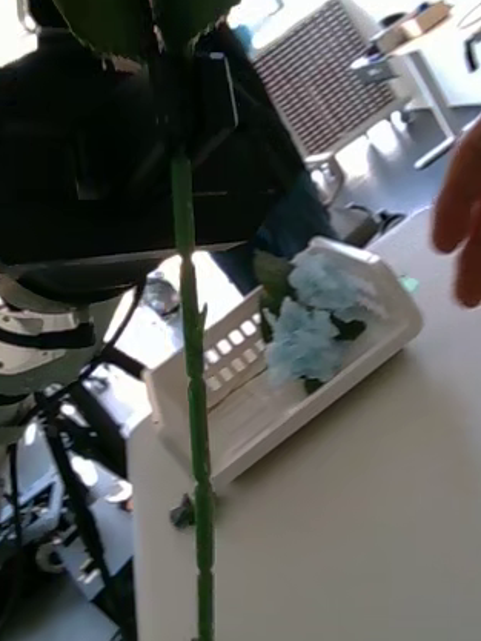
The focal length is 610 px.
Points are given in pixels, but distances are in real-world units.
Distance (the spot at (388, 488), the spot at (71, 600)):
1997 mm
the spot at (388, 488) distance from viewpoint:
629 mm
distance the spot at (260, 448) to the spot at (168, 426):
122 mm
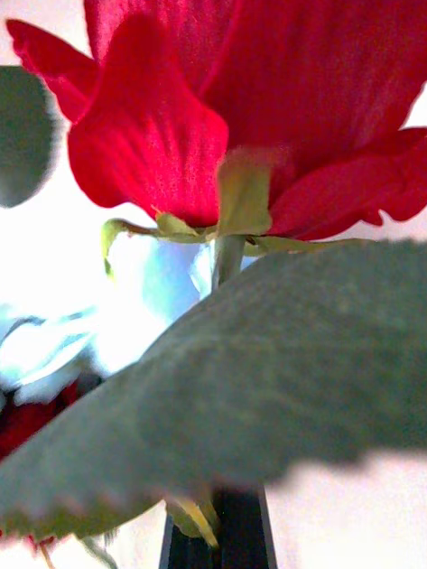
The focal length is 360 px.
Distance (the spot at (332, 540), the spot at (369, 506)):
27 mm
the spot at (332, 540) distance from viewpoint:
180 mm
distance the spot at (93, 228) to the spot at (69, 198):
28 mm
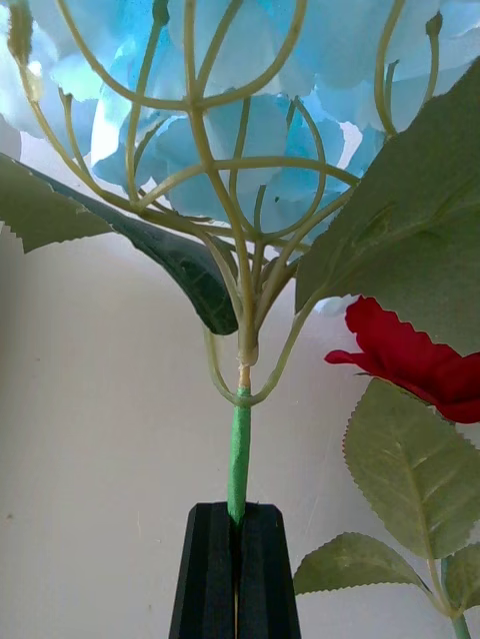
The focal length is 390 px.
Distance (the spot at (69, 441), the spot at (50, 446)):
10 mm
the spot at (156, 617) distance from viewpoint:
186 mm
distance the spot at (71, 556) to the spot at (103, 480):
40 mm
